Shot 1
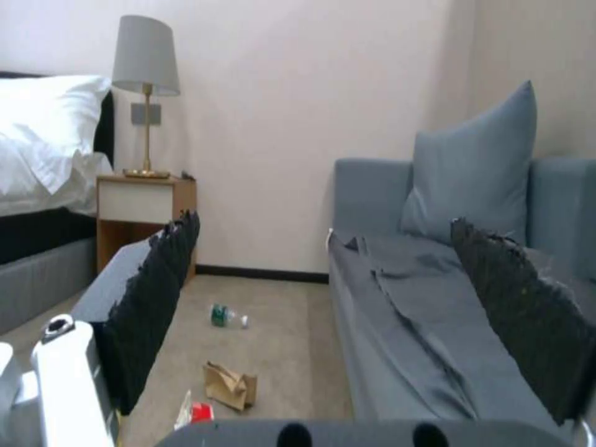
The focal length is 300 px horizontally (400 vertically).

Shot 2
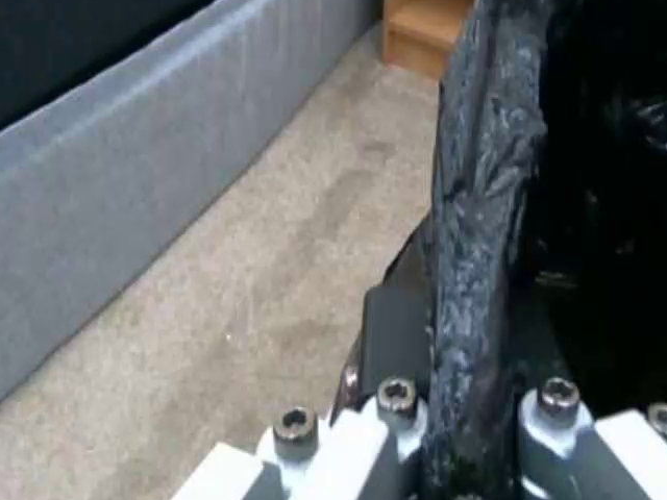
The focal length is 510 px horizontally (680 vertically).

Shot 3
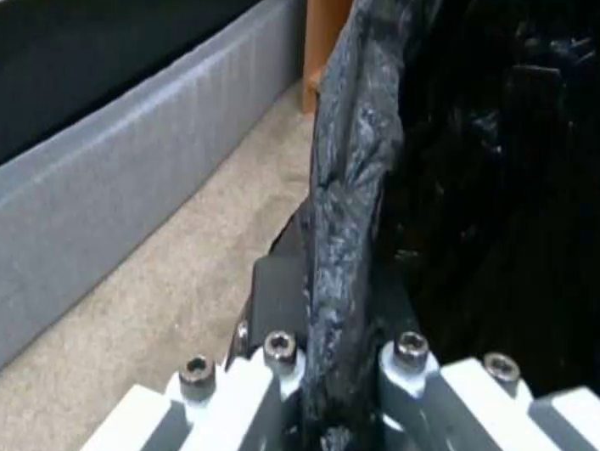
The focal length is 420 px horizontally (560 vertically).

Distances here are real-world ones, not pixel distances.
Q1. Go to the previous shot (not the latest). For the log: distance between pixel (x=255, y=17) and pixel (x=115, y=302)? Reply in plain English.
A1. ~1.1 feet

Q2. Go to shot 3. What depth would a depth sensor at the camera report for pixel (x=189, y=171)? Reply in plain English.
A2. Its depth is about 2.5 feet.

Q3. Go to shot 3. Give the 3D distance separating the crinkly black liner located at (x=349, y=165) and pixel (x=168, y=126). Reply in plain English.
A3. It comes to 2.1 feet.

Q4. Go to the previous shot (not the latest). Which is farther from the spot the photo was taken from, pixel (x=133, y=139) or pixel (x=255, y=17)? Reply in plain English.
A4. Pixel (x=255, y=17), I'd say.

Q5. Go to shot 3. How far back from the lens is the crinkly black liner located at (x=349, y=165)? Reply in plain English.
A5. Maybe 0.4 feet.

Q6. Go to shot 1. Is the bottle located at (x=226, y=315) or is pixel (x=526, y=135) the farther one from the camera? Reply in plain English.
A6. The bottle located at (x=226, y=315).

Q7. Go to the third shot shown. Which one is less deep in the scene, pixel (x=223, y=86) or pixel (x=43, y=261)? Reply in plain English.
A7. Pixel (x=43, y=261), I think.

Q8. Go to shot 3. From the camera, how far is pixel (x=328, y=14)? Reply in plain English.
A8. Its depth is about 3.2 feet.

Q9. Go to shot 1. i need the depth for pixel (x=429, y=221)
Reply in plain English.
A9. I'd say 4.5 feet.

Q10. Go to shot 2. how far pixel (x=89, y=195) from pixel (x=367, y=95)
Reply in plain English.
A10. approx 1.7 feet

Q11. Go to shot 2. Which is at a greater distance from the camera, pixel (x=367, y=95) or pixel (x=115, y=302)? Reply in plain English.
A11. Pixel (x=367, y=95) lies farther out.

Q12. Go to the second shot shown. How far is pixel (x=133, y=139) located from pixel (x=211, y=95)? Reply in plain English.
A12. 0.4 feet or so.

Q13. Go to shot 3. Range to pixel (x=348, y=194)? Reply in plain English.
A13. Roughly 0.3 feet from the viewpoint.

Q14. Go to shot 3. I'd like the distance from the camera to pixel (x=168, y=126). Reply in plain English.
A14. Its depth is about 2.3 feet.

